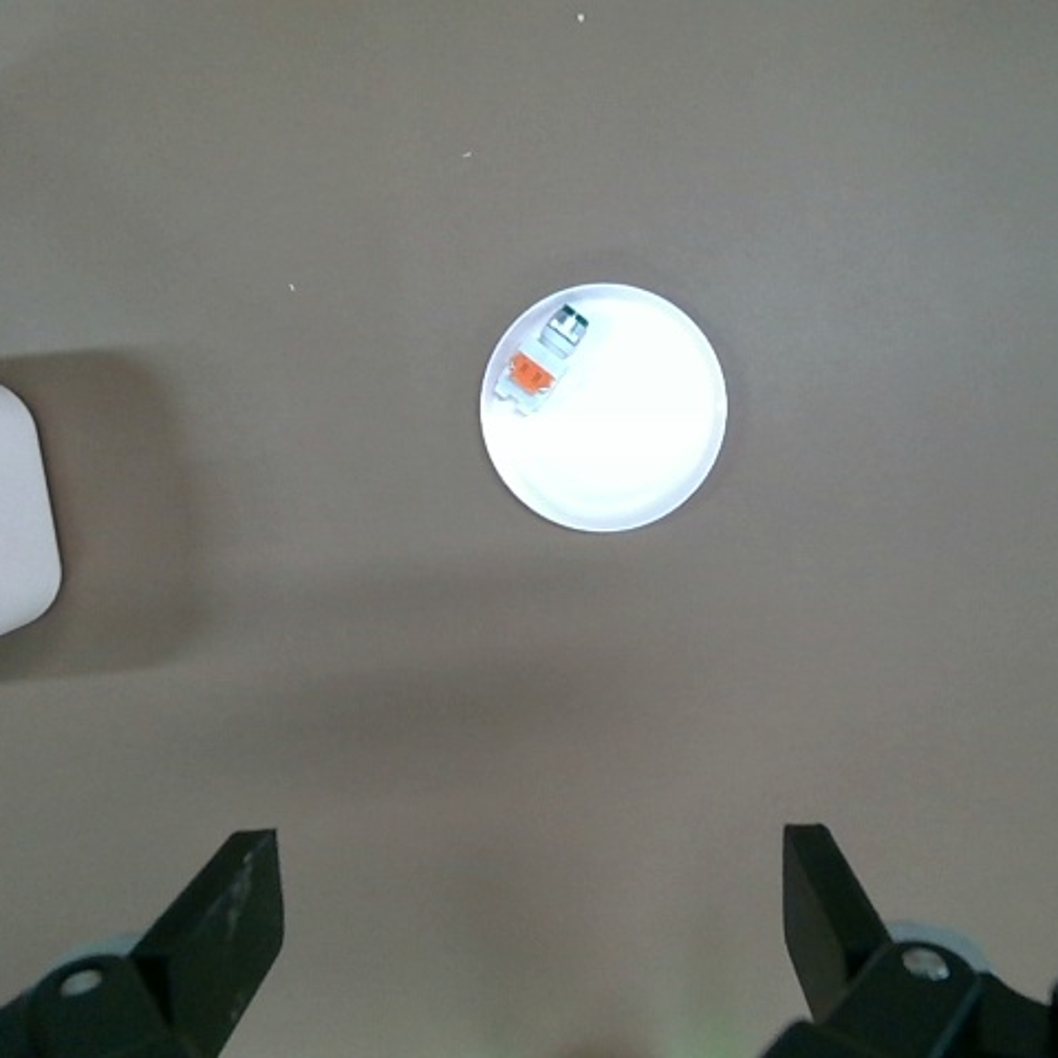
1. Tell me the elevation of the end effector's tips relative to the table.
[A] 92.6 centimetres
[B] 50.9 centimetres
B
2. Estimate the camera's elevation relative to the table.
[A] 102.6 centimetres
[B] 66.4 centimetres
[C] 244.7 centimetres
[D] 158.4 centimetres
B
